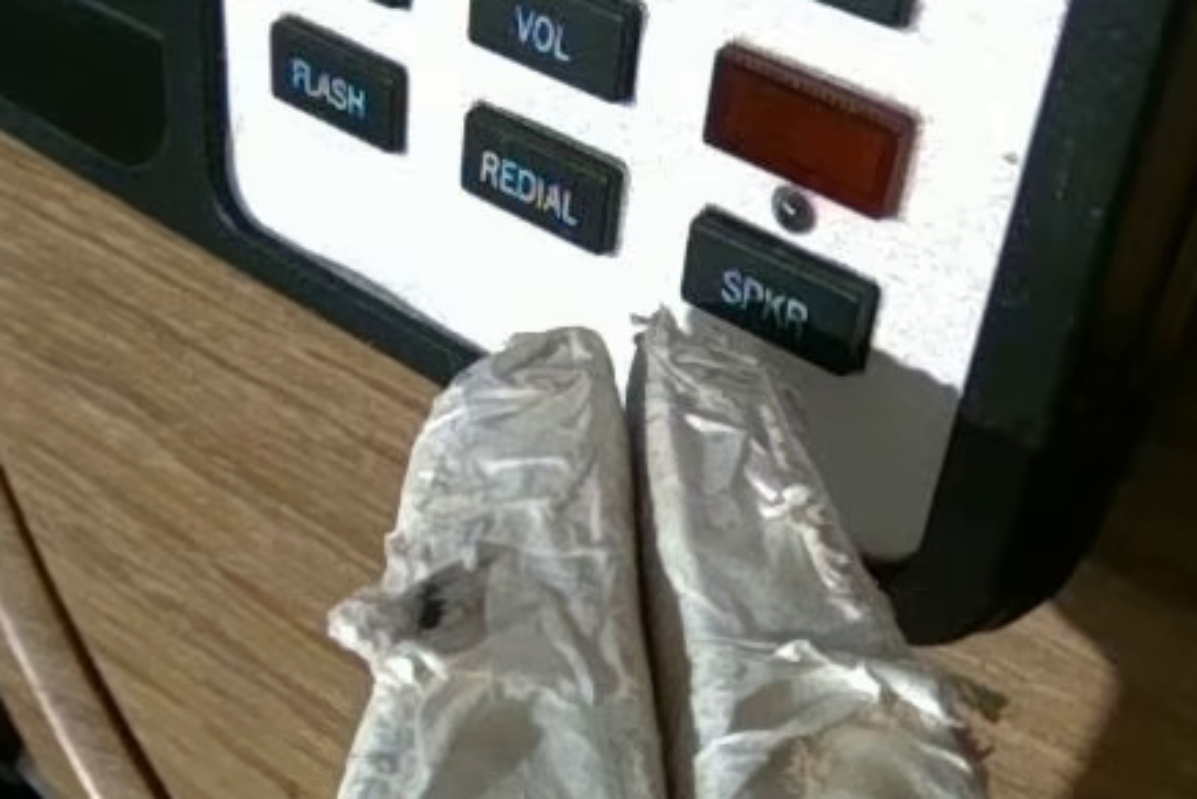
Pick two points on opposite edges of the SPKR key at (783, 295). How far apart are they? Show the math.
Real span ≈ 1.5 cm
Edge pixels: (686, 250), (868, 334)
Span in the image = sqrt((868 - 686)^2 + (334 - 250)^2) = 200 px
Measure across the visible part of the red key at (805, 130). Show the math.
Real span ≈ 1.5 cm
Edge pixels: (710, 93), (907, 170)
Span in the image = sqrt((907 - 710)^2 + (170 - 93)^2) = 212 px
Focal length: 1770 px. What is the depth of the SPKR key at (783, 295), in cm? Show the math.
Depth = focal length * real span / span in the image = 1770 * 1.5 / 200 = 13.3 cm
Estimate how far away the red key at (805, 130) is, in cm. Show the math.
Depth = focal length * real span / span in the image = 1770 * 1.5 / 212 = 12.5 cm
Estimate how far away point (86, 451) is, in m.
0.253
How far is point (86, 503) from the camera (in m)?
0.257
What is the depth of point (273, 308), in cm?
21.4
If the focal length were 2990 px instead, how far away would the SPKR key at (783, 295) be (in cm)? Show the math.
Depth = focal length * real span / span in the image = 2990 * 1.5 / 200 = 22.4 cm
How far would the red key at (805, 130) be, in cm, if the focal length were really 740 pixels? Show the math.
Depth = focal length * real span / span in the image = 740 * 1.5 / 212 = 5.2 cm
